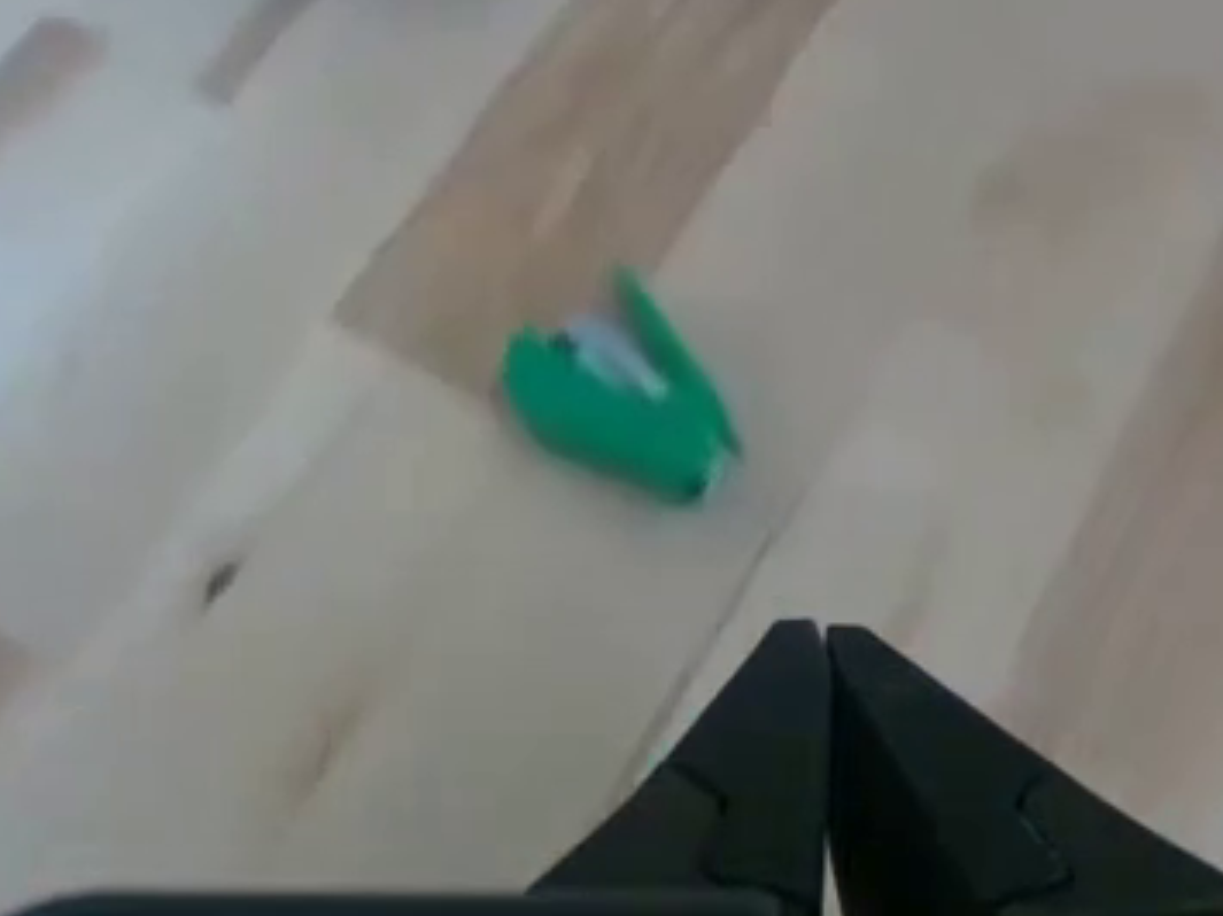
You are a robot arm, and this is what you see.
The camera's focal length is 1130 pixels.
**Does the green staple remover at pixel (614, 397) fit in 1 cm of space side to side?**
No.

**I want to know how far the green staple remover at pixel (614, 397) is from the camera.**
7.1 in.

